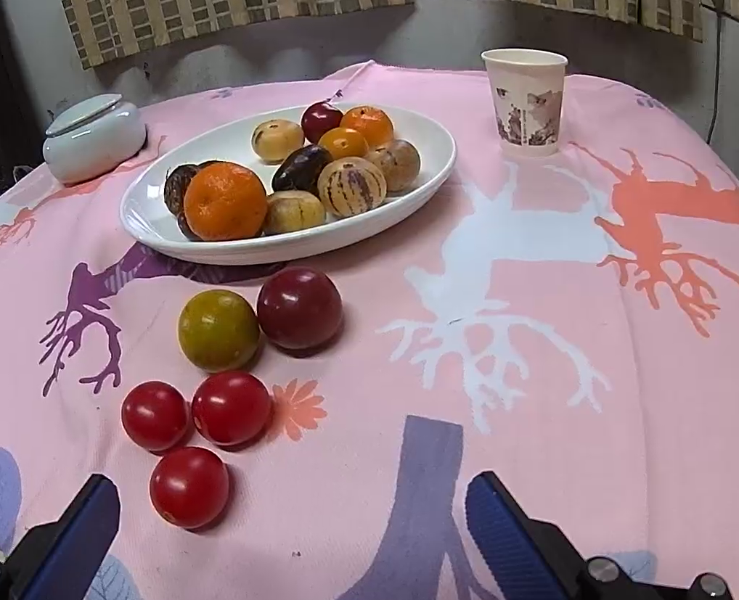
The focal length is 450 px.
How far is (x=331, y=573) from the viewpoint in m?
0.130

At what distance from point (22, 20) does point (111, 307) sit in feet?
5.031

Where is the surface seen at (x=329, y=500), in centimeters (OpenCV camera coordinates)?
(-1.3, 7.3, 15.1)

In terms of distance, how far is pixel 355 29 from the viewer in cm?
91.3

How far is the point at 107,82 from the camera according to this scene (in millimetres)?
1093

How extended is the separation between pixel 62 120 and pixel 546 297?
0.555m

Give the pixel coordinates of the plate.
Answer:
(418,190)

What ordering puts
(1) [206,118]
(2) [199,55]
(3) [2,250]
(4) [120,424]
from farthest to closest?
(2) [199,55] → (1) [206,118] → (3) [2,250] → (4) [120,424]

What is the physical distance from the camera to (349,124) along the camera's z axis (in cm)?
35.4

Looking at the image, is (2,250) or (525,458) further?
(2,250)

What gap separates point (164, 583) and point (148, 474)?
0.167 ft

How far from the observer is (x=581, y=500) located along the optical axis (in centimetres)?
13.7

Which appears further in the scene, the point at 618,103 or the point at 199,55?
the point at 199,55

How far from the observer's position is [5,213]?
42.7 cm

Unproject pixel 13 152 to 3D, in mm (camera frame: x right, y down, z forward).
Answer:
(-1158, -553, 1094)

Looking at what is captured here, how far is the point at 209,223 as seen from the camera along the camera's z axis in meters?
0.222

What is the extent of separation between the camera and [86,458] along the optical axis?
0.545 ft

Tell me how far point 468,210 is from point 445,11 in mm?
817
